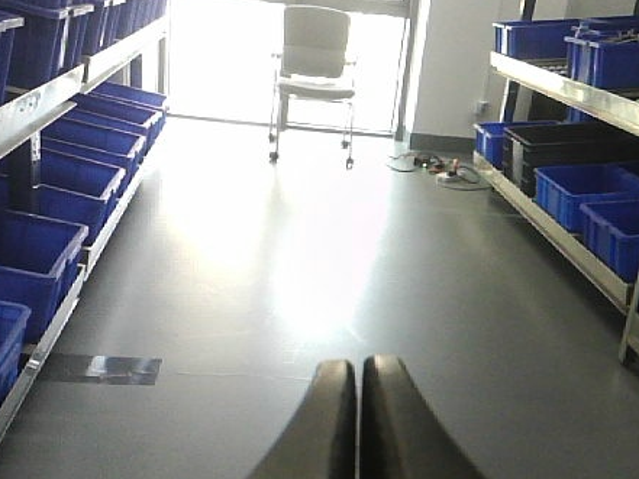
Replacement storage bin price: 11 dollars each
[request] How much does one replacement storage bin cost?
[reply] One replacement storage bin costs 11 dollars.
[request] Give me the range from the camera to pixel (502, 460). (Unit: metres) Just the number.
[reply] 1.69
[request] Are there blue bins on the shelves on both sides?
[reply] Yes, on both sides.
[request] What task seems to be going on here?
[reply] No clear task is under way, but the gripper is facing down an open aisle between storage shelves.
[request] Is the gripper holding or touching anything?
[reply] No, the gripper isn't holding or touching anything.
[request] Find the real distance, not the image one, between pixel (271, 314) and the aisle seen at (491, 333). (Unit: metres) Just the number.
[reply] 0.71
